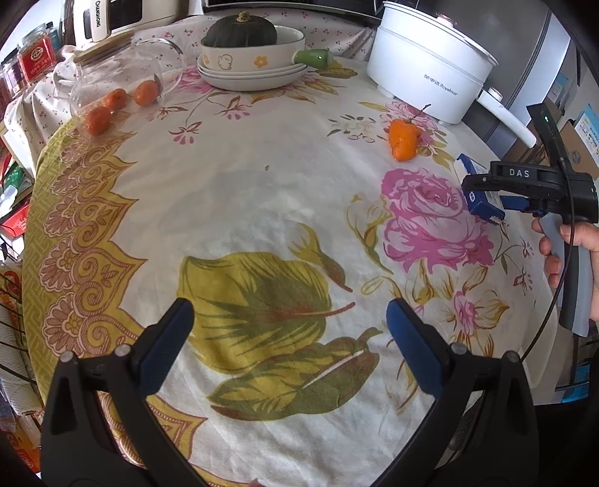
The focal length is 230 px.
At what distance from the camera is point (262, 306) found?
14.6 cm

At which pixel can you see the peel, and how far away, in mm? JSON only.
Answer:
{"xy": [403, 139], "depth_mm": 221}

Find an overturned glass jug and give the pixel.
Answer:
[124,79]

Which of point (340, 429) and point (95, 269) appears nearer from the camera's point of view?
point (340, 429)

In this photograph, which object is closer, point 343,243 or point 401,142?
point 343,243

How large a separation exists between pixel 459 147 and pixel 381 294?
316mm

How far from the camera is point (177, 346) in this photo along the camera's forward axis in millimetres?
85

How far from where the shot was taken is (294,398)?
118 mm

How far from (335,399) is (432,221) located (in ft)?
0.59

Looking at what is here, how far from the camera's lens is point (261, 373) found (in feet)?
0.41

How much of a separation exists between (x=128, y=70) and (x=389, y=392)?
1.822 ft

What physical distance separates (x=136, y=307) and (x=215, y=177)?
12.6 centimetres

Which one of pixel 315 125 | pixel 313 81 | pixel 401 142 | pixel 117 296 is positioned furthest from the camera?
pixel 313 81

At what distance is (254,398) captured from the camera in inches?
4.56

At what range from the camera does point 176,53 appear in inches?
10.70

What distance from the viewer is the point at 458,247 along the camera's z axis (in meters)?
0.18

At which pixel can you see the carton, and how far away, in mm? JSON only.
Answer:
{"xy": [477, 199], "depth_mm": 194}

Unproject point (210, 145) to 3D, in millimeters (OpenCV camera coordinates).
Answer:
(-80, -92, 211)

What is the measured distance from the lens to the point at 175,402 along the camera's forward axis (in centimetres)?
10.5

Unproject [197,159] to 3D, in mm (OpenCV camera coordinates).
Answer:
(-88, -74, 200)
